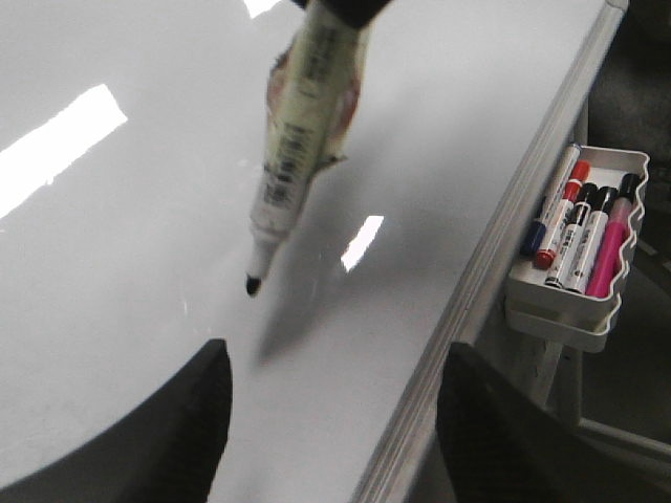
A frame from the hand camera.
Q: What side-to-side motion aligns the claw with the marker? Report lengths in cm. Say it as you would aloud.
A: Left one centimetre
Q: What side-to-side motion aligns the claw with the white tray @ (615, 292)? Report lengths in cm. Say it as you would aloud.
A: Right twenty-three centimetres
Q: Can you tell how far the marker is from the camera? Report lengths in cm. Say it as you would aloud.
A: Sixteen centimetres
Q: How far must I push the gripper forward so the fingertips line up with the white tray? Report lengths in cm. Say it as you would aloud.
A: Twenty-eight centimetres
